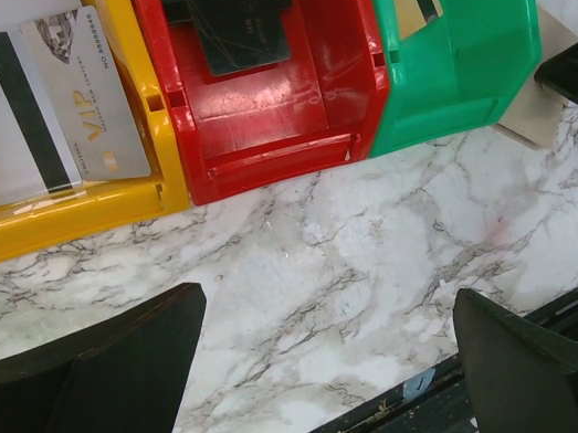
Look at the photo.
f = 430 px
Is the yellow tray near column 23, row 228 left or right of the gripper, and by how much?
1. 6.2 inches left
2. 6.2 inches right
1
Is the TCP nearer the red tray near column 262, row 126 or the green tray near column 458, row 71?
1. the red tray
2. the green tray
1
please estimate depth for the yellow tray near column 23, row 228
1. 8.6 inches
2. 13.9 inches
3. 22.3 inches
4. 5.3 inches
1
